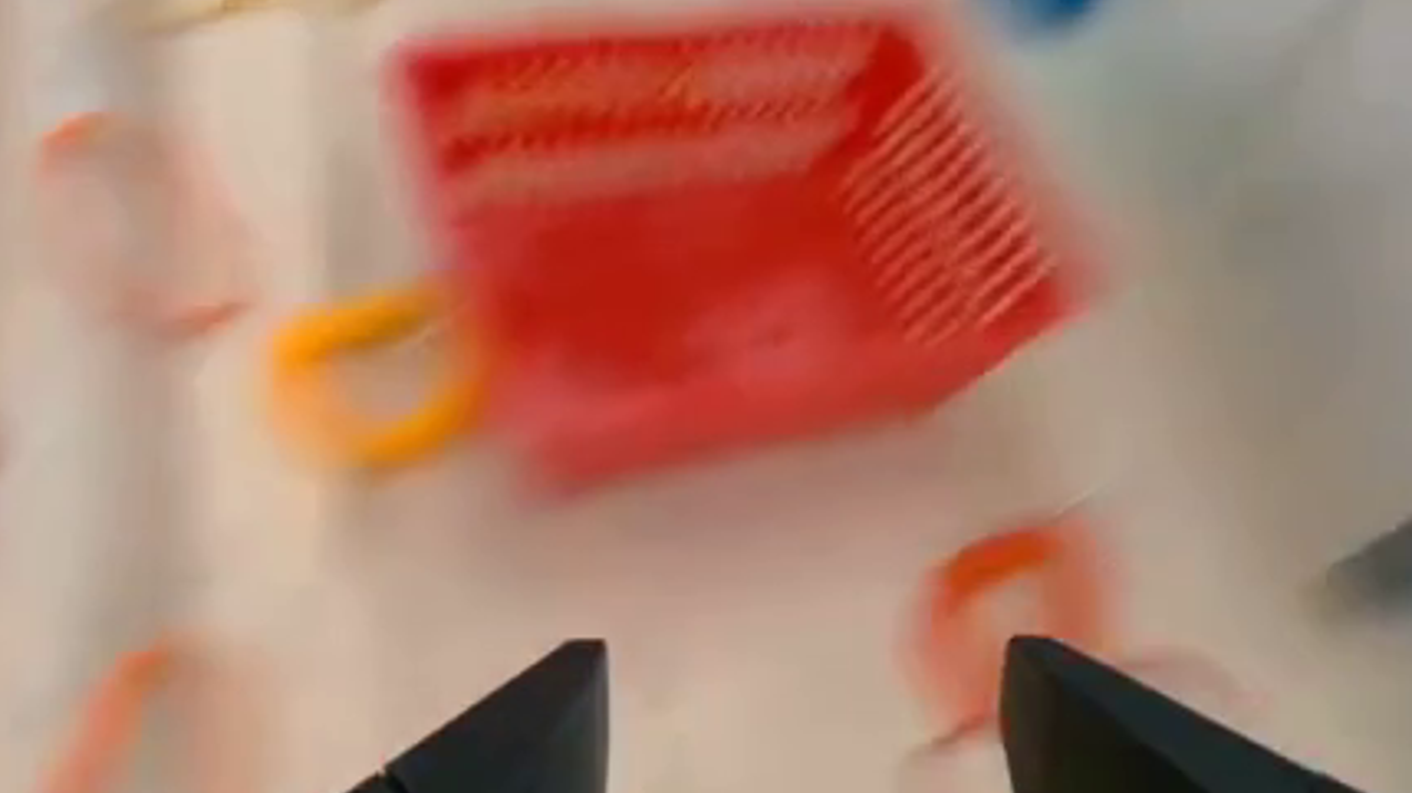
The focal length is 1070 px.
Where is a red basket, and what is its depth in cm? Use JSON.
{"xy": [755, 258], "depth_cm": 32.2}
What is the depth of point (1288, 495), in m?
0.325
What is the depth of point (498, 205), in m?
0.305
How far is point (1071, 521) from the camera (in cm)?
30.6
